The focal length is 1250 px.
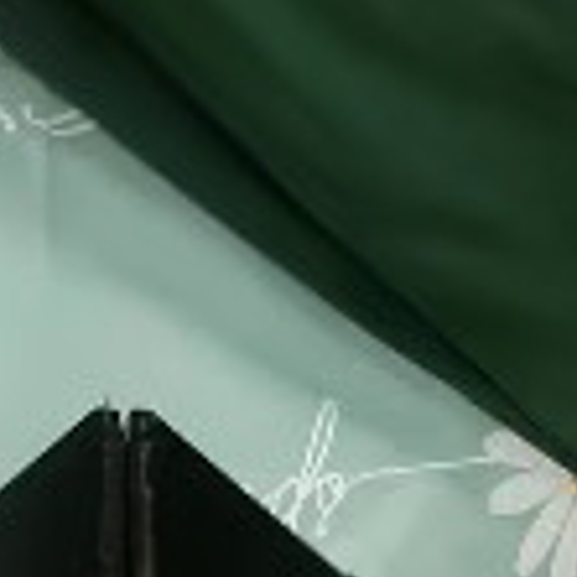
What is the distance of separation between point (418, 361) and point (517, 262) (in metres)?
0.053

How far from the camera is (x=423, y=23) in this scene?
0.423 m

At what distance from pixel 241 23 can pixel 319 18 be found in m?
0.032

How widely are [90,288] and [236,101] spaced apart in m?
0.073

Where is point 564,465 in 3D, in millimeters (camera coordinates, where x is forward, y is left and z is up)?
(482, -102, -66)

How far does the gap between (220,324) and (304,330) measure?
0.032 metres

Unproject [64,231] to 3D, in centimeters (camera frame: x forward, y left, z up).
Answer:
(35.8, 6.5, 1.7)

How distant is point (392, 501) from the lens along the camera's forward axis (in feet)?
1.423

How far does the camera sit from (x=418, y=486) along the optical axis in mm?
441

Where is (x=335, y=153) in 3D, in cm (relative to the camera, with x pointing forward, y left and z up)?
(40.1, -1.5, 4.3)

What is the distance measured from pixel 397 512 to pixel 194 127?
152mm

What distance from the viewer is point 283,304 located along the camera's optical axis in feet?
1.326

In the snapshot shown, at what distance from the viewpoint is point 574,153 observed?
1.533 feet

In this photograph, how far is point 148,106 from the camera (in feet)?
1.211

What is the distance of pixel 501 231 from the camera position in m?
0.449

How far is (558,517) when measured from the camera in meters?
0.483

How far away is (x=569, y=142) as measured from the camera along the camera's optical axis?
46.5 cm

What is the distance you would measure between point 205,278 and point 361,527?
105mm
